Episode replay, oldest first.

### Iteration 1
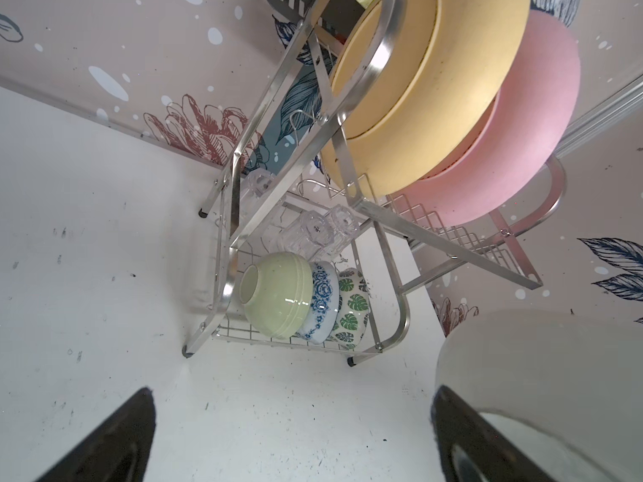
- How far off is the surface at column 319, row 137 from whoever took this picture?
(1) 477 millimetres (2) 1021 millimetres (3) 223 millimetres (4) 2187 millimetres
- 3
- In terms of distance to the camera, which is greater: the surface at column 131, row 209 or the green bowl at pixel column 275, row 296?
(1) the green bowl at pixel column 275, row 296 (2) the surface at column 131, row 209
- 2
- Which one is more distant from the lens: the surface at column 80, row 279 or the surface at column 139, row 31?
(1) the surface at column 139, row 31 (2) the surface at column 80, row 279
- 1

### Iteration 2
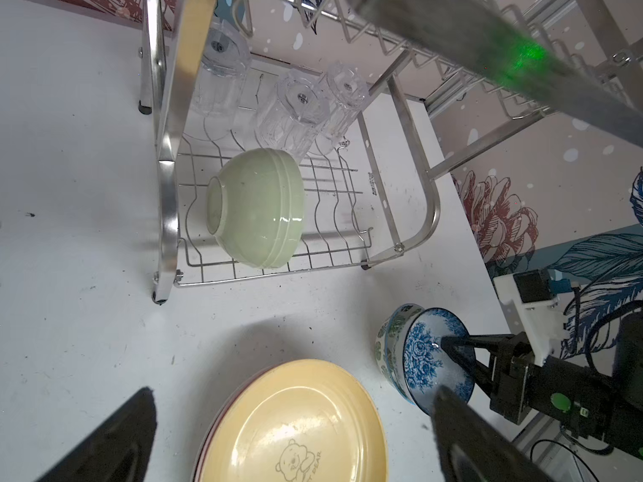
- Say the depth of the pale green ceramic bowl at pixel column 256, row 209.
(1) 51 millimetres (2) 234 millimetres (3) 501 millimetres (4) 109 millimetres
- 2
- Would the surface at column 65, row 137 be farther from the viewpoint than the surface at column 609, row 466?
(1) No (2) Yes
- 1
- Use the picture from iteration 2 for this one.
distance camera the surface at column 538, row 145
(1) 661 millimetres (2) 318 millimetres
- 1
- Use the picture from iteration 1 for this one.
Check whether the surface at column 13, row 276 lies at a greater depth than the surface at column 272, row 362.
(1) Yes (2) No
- 2
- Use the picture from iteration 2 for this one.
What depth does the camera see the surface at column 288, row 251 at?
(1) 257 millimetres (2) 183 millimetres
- 1
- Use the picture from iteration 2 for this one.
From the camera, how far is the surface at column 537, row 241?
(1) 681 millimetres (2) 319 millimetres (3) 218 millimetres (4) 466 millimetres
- 1
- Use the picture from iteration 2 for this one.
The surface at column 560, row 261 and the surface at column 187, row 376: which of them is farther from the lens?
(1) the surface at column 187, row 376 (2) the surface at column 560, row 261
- 2
